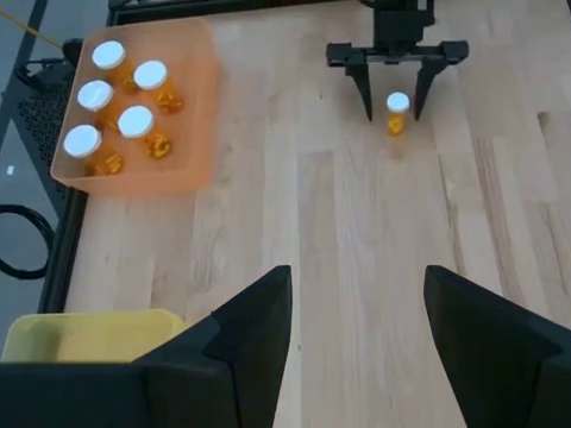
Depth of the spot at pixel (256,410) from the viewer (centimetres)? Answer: 7.3 centimetres
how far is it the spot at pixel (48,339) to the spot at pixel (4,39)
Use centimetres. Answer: 214.5 centimetres
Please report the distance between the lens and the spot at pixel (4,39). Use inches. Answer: 80.0 inches
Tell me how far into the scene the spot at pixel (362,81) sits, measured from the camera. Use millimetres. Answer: 495 millimetres
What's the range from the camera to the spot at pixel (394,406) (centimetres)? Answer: 39.5 centimetres
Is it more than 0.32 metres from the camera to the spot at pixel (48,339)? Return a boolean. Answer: true
